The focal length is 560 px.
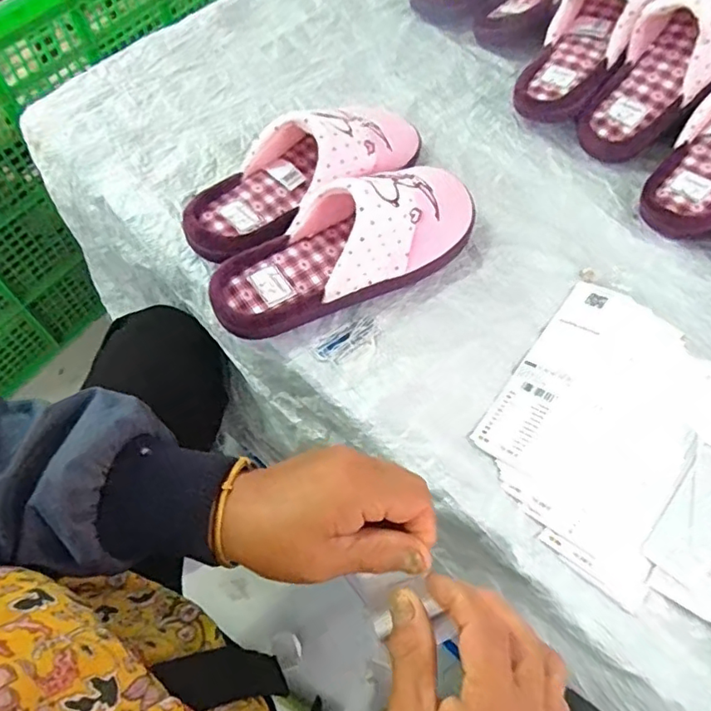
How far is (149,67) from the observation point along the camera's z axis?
2.014ft

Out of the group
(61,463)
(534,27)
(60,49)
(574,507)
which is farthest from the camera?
(60,49)

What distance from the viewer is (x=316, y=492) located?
1.009 ft

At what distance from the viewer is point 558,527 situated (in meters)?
0.384

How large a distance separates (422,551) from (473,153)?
0.419 m

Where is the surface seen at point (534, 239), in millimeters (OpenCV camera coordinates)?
(166, -107, 519)

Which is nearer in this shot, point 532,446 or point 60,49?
point 532,446

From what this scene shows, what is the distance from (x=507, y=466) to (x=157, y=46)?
58.2 centimetres

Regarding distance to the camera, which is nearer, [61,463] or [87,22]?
[61,463]

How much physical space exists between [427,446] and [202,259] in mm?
251

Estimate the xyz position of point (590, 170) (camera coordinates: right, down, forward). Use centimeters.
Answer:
(23.6, -18.6, 56.4)

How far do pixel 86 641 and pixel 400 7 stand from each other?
0.713 metres

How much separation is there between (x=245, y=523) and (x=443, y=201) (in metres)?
0.307

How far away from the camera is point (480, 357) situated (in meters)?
0.454

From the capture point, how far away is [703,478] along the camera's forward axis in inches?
15.72

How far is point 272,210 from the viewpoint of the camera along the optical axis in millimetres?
490

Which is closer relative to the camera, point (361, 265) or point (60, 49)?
point (361, 265)

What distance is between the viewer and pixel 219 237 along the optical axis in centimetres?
46.7

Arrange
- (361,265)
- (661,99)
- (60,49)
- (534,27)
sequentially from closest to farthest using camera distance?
(361,265), (661,99), (534,27), (60,49)

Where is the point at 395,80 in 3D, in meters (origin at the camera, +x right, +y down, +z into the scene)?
(0.045, -0.306, 0.626)

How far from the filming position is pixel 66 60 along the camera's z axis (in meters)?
0.755

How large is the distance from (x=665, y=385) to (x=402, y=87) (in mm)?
414

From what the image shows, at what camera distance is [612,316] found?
471 millimetres
